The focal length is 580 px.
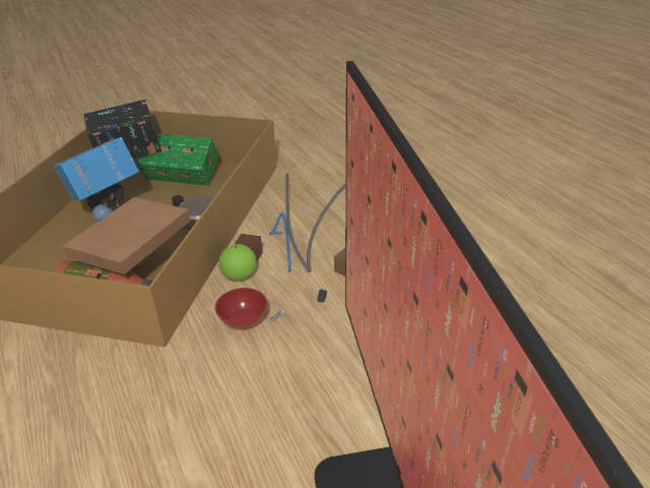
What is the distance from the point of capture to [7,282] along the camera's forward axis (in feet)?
2.962

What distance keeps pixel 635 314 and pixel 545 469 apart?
30.68 inches

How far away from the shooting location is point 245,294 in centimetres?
97.2

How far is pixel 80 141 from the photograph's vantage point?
50.15 inches

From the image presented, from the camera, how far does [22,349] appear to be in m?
0.909

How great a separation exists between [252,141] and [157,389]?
68.4 centimetres

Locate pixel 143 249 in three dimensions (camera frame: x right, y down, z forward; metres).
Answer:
(-0.301, 0.009, 0.961)

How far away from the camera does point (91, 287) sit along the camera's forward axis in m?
0.865

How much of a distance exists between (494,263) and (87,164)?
2.559 feet

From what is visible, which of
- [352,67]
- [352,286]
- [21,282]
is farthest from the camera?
[21,282]

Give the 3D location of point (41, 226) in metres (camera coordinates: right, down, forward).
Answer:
(-0.578, -0.036, 1.180)

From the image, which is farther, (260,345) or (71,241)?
(71,241)

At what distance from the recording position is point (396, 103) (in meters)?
1.685

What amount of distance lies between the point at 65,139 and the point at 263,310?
36.22 inches

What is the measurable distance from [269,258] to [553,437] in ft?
2.782

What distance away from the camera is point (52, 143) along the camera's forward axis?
1506 millimetres

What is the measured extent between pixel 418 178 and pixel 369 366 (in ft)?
1.118

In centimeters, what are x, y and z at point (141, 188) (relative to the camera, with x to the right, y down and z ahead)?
(-41.2, -12.5, 130.4)

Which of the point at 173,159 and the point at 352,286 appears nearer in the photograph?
the point at 352,286

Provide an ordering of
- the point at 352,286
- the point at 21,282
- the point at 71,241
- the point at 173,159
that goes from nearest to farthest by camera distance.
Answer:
the point at 352,286
the point at 21,282
the point at 71,241
the point at 173,159

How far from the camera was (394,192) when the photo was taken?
1.615 feet

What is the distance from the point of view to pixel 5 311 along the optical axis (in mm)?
948

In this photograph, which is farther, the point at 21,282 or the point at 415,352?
the point at 21,282
